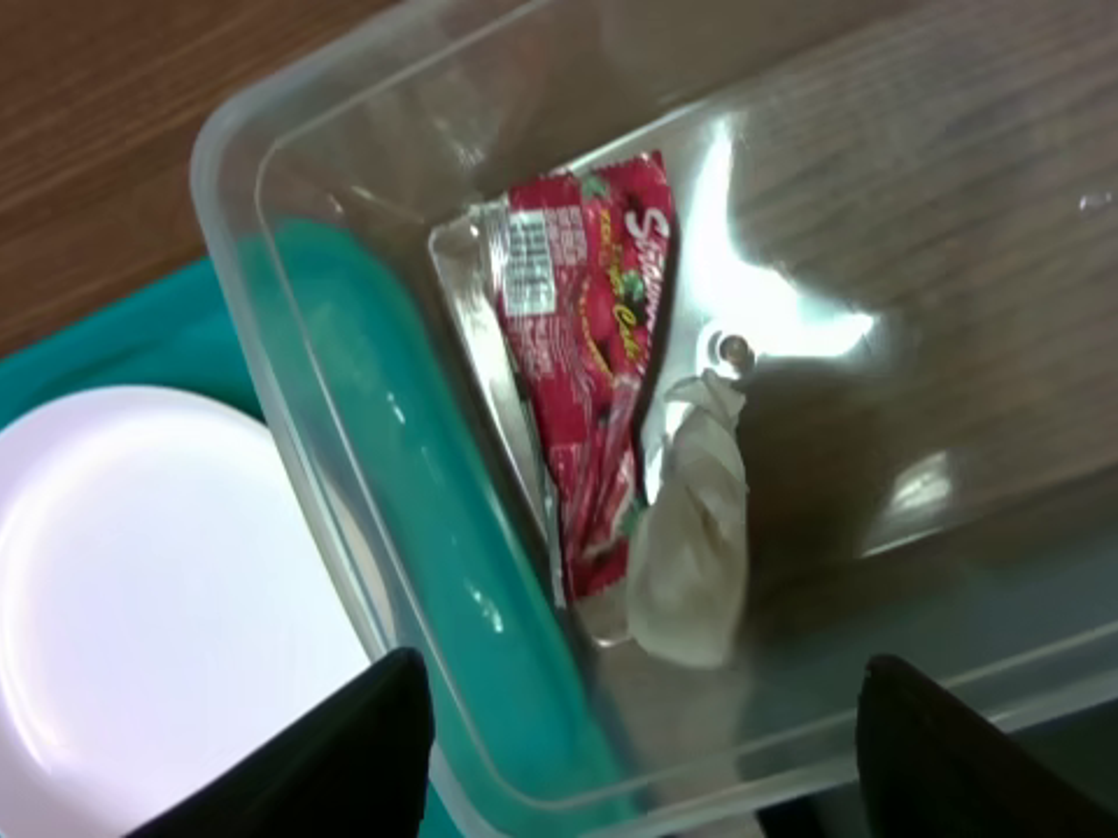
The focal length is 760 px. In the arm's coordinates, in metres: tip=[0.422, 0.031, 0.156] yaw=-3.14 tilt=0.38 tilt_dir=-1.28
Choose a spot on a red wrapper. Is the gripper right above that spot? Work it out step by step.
Red wrapper: pixel (583, 271)
Where the gripper would land: (692, 502)
Offset right in the image ≈ -0.035 m
Offset up in the image ≈ 0.070 m
Image right, in the arm's axes = (cos(yaw), sin(yaw)) = (cos(-3.14), sin(-3.14)) = (-1.000, -0.002)
Image up, in the arm's axes = (-sin(yaw), cos(yaw)) = (0.002, -1.000)
Move = offset right × image right + offset up × image up = -0.035 × (-1.000, -0.002) + 0.070 × (0.002, -1.000) = (0.035, -0.070) m
Target = tip + move = (0.422, 0.031) + (0.035, -0.070) = (0.457, -0.039) m
Length of the move = √(0.035² + (-0.070)²) = 0.078 m
Lined up (within 0.02 m)? 0.078 ≥ 0.02, so no
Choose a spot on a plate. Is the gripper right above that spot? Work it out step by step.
Plate: pixel (131, 629)
Where the gripper would land: (692, 502)
Offset right in the image ≈ -0.206 m
Offset up in the image ≈ -0.057 m
Image right, in the arm's axes = (cos(yaw), sin(yaw)) = (cos(-3.14), sin(-3.14)) = (-1.000, -0.002)
Image up, in the arm's axes = (-sin(yaw), cos(yaw)) = (0.002, -1.000)
Move = offset right × image right + offset up × image up = -0.206 × (-1.000, -0.002) + (-0.057) × (0.002, -1.000) = (0.206, 0.057) m
Target = tip + move = (0.422, 0.031) + (0.206, 0.057) = (0.628, 0.088) m
Length of the move = √(0.206² + 0.057²) = 0.214 m
Lined up (within 0.02 m)? 0.214 ≥ 0.02, so no
